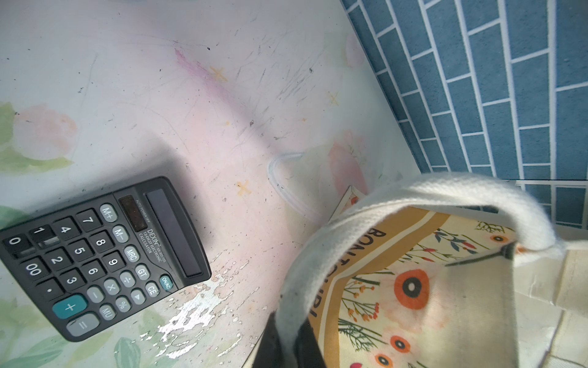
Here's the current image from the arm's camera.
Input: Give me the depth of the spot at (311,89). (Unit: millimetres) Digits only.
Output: 340
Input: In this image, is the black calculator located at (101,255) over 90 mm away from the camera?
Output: yes
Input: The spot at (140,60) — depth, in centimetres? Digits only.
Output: 21.7
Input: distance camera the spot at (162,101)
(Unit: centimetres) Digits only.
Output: 23.2
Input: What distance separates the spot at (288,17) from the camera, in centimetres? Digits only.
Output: 30.4
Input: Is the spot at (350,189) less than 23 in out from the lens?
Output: yes
